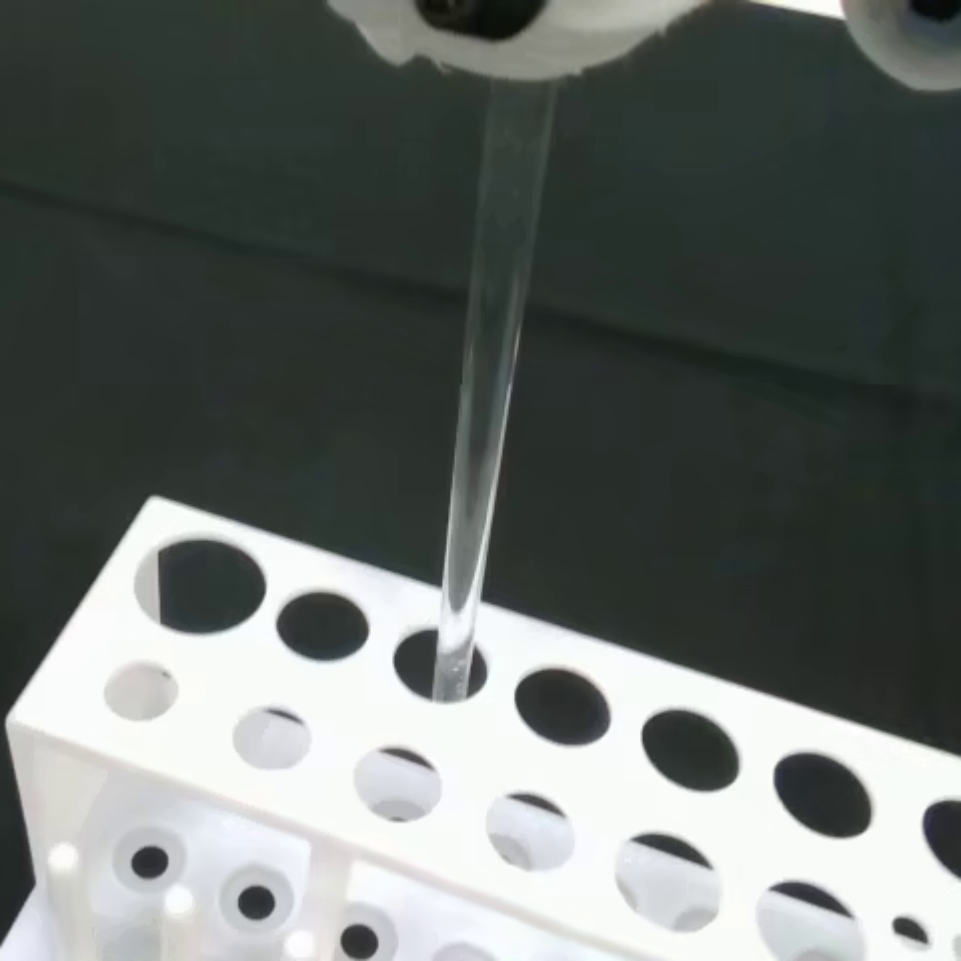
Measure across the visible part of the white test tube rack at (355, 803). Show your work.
Real span ≈ 19.5 cm
Edge pixels: (7, 729), (873, 729)
Span in the image = 873 - 7 = 866 px
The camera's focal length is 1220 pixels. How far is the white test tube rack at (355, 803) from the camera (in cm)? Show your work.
Distance from the camera = focal length · real span / span in the image = 1220 · 19.5 / 866 = 27.5 cm
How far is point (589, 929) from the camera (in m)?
0.24
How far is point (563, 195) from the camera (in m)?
0.58
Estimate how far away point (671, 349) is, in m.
0.51
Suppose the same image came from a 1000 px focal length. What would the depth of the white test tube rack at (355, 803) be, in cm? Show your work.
Distance from the camera = focal length · real span / span in the image = 1000 · 19.5 / 866 = 22.5 cm
